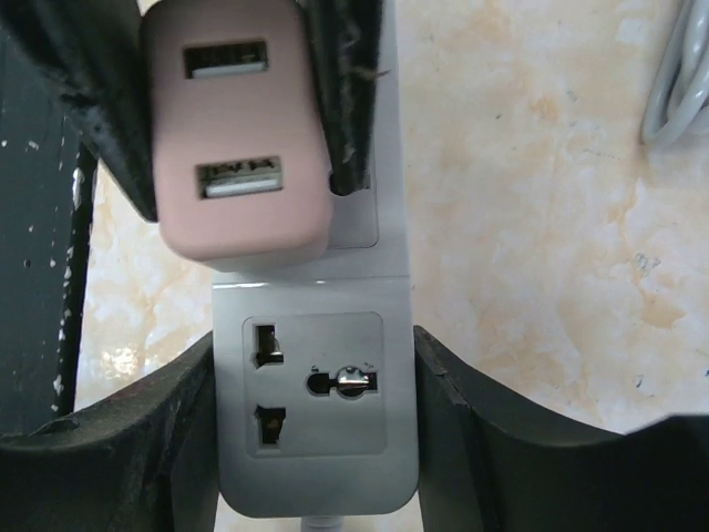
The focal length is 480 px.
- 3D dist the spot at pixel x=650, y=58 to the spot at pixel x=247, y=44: 0.234 m.
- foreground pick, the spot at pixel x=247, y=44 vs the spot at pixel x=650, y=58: The spot at pixel x=247, y=44.
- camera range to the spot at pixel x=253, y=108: 0.069 m.
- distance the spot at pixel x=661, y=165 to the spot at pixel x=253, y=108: 0.231 m.
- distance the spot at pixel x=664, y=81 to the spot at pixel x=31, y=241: 0.304 m.
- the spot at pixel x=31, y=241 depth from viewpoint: 0.220 m.
